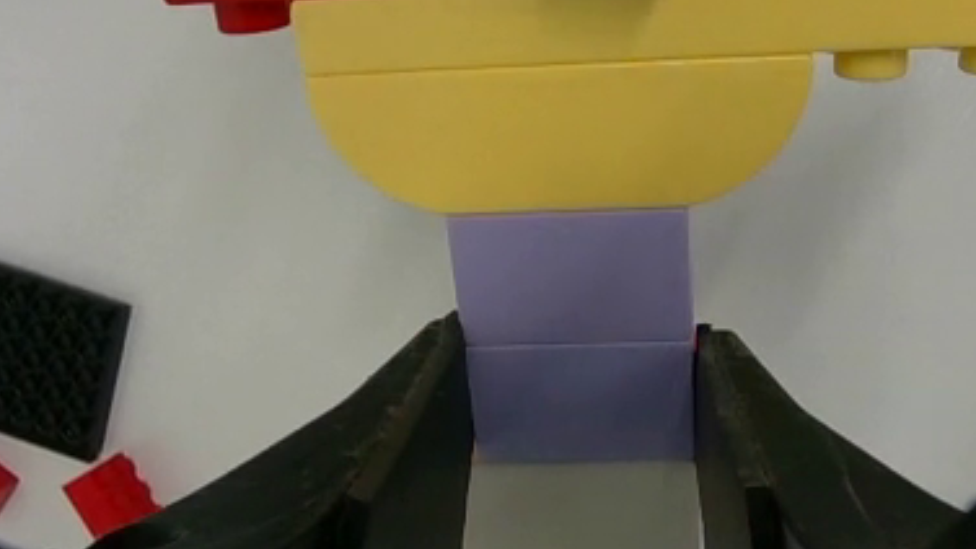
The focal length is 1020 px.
<question>Longest side of the purple brick near x=583, y=275 — how long in millimeters? Answer in JSON.</question>
<answer>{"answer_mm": 31}</answer>
<question>Given the purple brick near x=583, y=275 and the black studded brick near x=37, y=345, return the one closer to the camera. Answer in JSON.</question>
<answer>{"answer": "purple brick"}</answer>
